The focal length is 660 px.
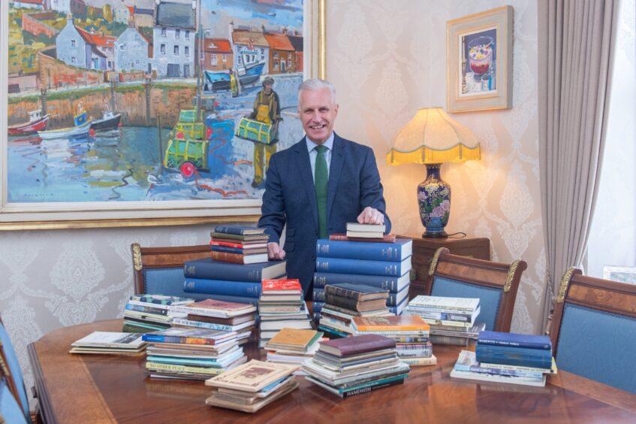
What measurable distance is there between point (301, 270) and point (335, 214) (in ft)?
1.04

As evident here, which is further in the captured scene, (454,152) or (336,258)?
(454,152)

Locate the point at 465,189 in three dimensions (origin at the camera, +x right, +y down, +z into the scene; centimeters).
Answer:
(95, -14, 423)

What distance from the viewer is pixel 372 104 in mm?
4355

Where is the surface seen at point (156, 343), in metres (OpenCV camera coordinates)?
(-0.43, 0.35, 1.74)

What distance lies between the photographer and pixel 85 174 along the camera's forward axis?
340 centimetres

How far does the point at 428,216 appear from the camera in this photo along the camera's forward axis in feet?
13.0

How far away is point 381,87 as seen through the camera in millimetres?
4383

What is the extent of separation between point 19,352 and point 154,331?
1633 mm

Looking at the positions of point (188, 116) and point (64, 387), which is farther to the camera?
point (188, 116)

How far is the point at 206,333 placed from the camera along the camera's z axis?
1785 mm

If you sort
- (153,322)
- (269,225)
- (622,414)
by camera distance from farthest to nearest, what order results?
(269,225) > (153,322) > (622,414)

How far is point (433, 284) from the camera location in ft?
8.71

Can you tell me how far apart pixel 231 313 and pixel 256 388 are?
46 centimetres

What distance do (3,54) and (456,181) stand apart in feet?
8.95

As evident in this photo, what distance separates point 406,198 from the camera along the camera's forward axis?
4527mm

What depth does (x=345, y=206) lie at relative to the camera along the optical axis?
10.4 ft

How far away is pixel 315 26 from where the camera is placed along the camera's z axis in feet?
13.3

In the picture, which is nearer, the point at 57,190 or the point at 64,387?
the point at 64,387

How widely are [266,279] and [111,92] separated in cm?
178

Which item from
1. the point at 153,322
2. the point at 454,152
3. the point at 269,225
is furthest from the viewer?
the point at 454,152

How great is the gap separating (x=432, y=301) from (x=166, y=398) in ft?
3.00

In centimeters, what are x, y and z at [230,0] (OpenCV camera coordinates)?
(-50, -121, 377)
